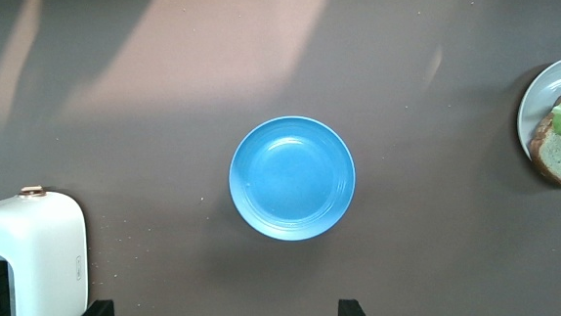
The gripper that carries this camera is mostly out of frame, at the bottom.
**Question:** Estimate how much forward motion is left before the fingertips come level with the toaster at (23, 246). Give it in cm.
**Answer:** Approx. 30.6 cm

**Question:** Align with the toaster: left or right?
**Answer:** Left

